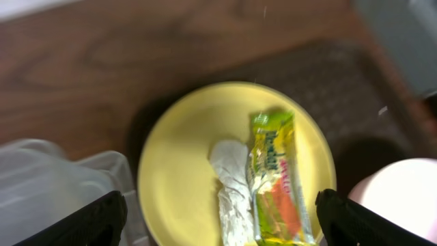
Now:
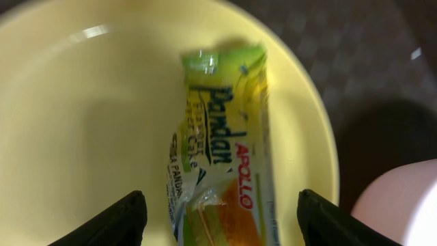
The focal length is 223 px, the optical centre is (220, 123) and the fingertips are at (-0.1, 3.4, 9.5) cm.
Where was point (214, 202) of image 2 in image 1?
[269, 189]
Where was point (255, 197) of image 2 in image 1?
[291, 186]
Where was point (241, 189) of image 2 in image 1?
[284, 183]
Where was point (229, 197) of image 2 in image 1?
[277, 187]
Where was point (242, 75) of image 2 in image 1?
[281, 125]
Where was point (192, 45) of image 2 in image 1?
[254, 110]
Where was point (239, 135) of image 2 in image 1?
[281, 155]
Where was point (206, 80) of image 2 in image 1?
[263, 128]
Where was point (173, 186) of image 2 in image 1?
[250, 179]
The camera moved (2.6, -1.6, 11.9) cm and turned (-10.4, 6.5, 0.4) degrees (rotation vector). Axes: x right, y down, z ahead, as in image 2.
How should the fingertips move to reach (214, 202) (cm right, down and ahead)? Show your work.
In image 1: (269, 189)
Lens distortion: small
With the camera's turn undone = (269, 189) rotated by (10.4, -6.5, -0.4) degrees = (242, 146)
Disparity in y = 146 - 202 = -56 px
Pixels from centre = 146 - 123 = 23 px
Depth = (focal length * move down - pixels from centre * move ahead) / disparity = (223 * (-1.6) - 23 * 11.9) / (-56) = (-356.8 - 273.7) / (-56) = -630.5 / (-56) = 11.3 cm
Right of the camera = (x - centre x) * depth / focal length = (214 - 220) * 11.3 / 223 = -0.3 cm
Down from the camera = (y - centre y) * depth / focal length = (202 - 123) * 11.3 / 223 = 4.0 cm
Offset = (right, down, depth) - fingertips = (-0.3, 4.0, 11.3) - (-0.1, 3.4, 9.5) = (-0.2, 0.6, 1.8) cm
Between the fingers? maybe
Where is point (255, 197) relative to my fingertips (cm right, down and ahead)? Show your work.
In image 1: (291, 186)
Lens distortion: small
With the camera's turn undone = (291, 186) rotated by (10.4, -6.5, -0.4) degrees = (262, 142)
Disparity in y = 142 - 197 = -55 px
Pixels from centre = 142 - 123 = 19 px
Depth = (focal length * move down - pixels from centre * move ahead) / disparity = (223 * (-1.6) - 19 * 11.9) / (-55) = (-356.8 - 226.1) / (-55) = -582.9 / (-55) = 10.6 cm
Right of the camera = (x - centre x) * depth / focal length = (255 - 220) * 10.6 / 223 = 1.7 cm
Down from the camera = (y - centre y) * depth / focal length = (197 - 123) * 10.6 / 223 = 3.5 cm
Offset = (right, down, depth) - fingertips = (1.7, 3.5, 10.6) - (-0.1, 3.4, 9.5) = (1.8, 0.1, 1.1) cm
Between the fingers? maybe
